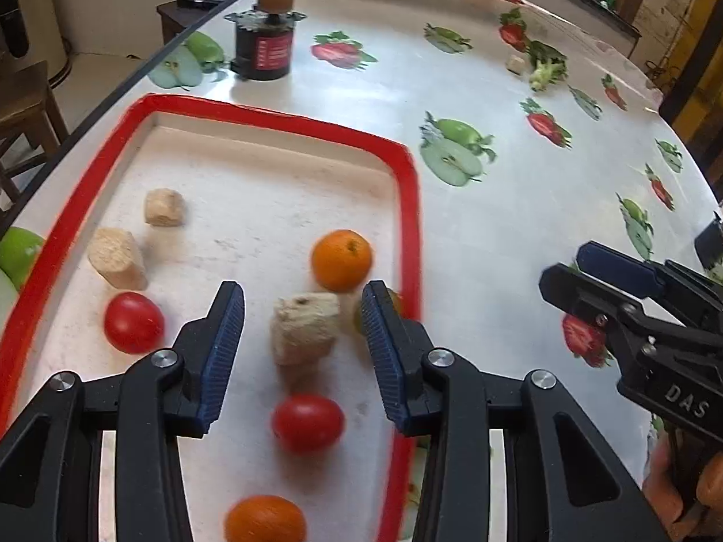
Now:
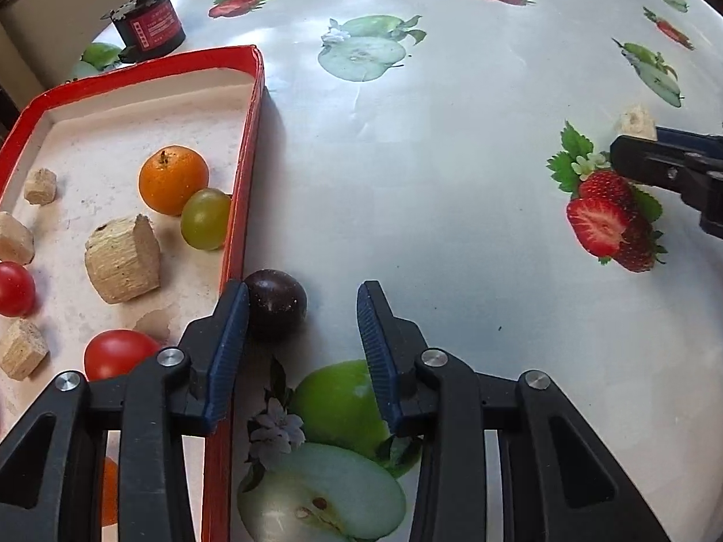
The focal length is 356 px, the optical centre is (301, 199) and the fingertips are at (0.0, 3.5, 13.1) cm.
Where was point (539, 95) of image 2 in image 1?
[562, 234]
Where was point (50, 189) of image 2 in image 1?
[181, 218]
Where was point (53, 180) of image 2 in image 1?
[183, 208]
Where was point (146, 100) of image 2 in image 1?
[282, 149]
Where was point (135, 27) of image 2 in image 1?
[260, 45]
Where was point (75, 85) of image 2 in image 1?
[204, 102]
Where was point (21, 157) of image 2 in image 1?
[121, 156]
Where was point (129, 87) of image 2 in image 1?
[271, 131]
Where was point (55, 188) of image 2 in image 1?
[182, 216]
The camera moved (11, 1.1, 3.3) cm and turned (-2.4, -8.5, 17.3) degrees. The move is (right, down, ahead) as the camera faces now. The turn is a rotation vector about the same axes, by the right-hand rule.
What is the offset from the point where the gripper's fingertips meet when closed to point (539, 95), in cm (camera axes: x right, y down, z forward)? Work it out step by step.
Match in image 1: (562, 234)
Lens distortion: too large to triangulate
Depth: about 17.9 cm
Right of the camera: about 14.9 cm
Down from the camera: about -6.5 cm
Offset = (right, down, depth) - fingertips = (14.9, -6.5, 17.9) - (0.0, 3.5, 13.1) = (14.9, -10.0, 4.8) cm
If I closed now, would that point be between the fingertips? no
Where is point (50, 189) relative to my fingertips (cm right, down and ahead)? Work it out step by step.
Match in image 1: (181, 218)
Lens distortion: too large to triangulate
Depth: about 19.4 cm
Right of the camera: about -16.8 cm
Down from the camera: about -0.6 cm
Offset = (right, down, depth) - fingertips = (-16.8, -0.6, 19.4) - (0.0, 3.5, 13.1) = (-16.8, -4.1, 6.3) cm
If I closed now, would that point be between the fingertips? no
